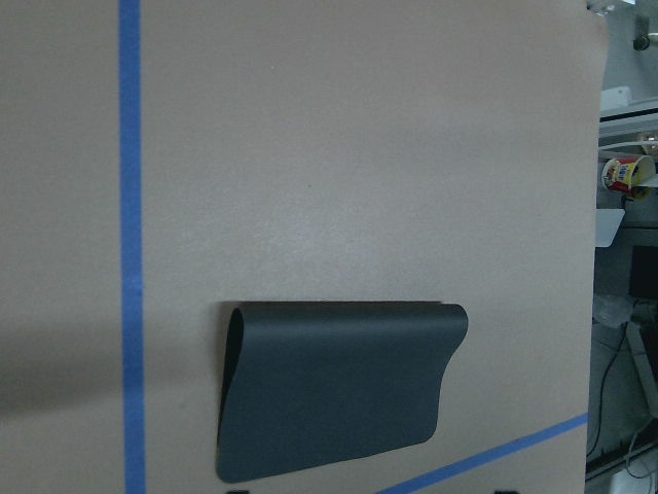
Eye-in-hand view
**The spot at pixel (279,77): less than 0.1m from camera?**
no

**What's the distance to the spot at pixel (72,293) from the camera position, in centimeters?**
24.3

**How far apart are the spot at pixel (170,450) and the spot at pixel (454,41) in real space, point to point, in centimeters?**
33.5

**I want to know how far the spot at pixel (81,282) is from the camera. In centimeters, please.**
24.5

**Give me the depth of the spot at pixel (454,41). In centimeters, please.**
35.1

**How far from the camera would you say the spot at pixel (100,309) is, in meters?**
0.250

